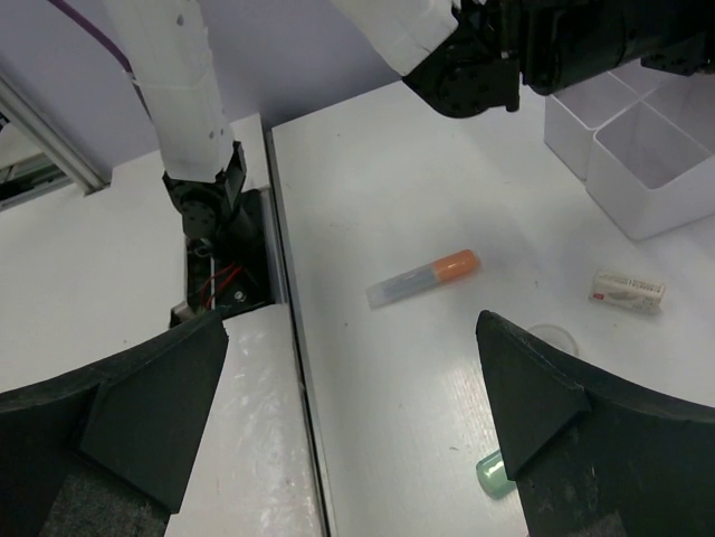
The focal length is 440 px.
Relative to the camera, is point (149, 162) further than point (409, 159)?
Yes

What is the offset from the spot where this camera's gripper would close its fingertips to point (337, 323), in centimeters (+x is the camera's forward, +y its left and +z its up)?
(31.0, 2.5, -4.2)

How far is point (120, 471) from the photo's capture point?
0.09 meters

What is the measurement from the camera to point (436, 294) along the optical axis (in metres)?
0.45

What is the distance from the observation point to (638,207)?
0.40 m

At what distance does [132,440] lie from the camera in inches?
3.59

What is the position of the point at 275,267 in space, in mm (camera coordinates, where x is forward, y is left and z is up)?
(517, 108, -3)

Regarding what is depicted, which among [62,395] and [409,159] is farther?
[409,159]

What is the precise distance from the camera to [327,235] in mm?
538

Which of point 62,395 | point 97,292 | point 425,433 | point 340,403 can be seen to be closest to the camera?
point 62,395

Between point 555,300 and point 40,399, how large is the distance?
1.349 ft

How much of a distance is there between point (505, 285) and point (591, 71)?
0.677ft

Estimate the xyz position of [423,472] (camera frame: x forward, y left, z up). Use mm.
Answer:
(354, -46, -168)

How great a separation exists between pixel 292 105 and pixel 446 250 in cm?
42.5

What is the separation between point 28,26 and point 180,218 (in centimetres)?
30.7

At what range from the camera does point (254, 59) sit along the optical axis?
0.67 meters

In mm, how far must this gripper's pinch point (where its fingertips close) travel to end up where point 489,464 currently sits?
248

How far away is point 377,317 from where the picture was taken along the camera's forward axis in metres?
0.45

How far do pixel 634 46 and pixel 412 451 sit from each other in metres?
0.34

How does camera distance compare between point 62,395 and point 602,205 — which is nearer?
point 62,395

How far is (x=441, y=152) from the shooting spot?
0.57 m

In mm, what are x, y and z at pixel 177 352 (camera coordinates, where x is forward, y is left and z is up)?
(112, 49, -22)

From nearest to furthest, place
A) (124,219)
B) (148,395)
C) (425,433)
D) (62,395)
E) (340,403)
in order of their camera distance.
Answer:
(62,395)
(148,395)
(425,433)
(340,403)
(124,219)

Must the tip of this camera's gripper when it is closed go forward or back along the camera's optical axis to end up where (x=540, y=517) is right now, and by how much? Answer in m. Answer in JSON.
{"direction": "back", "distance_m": 0.054}

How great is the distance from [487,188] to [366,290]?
189 mm

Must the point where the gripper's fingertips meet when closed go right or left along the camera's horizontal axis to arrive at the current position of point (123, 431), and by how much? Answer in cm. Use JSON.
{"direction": "left", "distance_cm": 4.4}

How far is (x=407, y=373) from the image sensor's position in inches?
16.02
